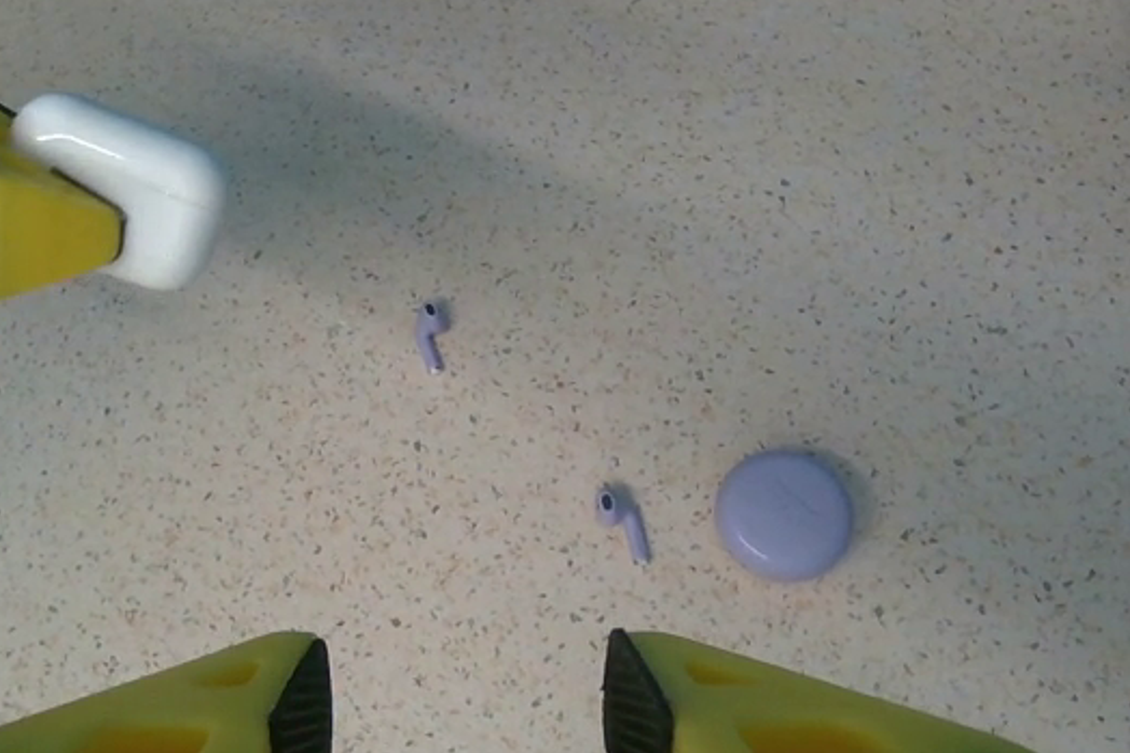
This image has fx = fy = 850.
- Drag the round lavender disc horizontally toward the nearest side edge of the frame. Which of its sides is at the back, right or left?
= left
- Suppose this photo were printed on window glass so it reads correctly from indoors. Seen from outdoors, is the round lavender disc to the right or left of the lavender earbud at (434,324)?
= left
